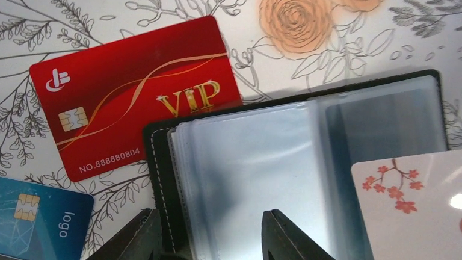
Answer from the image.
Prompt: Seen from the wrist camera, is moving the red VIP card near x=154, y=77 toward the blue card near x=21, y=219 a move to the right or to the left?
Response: left

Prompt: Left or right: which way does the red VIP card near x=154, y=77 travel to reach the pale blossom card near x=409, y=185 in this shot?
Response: right

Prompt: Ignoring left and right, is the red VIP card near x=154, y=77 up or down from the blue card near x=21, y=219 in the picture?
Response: up

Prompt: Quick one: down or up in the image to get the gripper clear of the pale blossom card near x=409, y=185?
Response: down

